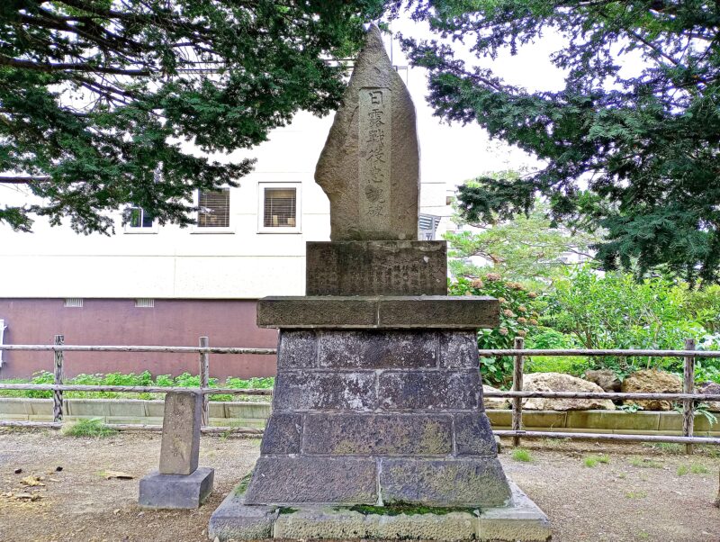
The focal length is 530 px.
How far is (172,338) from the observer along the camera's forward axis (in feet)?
34.0

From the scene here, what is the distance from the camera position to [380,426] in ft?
10.7

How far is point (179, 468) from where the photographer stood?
409 centimetres

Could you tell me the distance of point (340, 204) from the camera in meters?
3.79

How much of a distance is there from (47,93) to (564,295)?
24.7 ft

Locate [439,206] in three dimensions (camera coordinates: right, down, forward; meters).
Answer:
(1.86, -1.50, 12.33)

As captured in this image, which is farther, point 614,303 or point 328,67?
point 614,303

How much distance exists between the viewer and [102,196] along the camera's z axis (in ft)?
18.5

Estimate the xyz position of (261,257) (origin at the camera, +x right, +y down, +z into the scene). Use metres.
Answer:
(-1.95, -0.26, 10.44)

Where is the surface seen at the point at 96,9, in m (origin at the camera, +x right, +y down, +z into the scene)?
(-2.45, -2.43, 4.91)

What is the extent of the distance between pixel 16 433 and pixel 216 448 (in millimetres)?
2989

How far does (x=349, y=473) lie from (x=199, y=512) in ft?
4.54

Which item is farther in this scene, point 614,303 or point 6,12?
point 614,303

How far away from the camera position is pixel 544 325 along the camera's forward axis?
402 inches

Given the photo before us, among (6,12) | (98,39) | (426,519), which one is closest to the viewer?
(426,519)

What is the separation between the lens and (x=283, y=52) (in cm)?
520

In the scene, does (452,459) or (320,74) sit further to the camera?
(320,74)

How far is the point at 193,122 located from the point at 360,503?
12.9ft

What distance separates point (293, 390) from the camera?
3.31 meters

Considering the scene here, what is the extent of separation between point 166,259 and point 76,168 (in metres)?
5.69

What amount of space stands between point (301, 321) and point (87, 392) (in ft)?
22.0

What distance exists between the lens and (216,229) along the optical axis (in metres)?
10.5

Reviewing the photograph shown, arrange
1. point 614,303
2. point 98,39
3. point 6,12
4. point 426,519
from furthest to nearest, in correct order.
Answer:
1. point 614,303
2. point 98,39
3. point 6,12
4. point 426,519
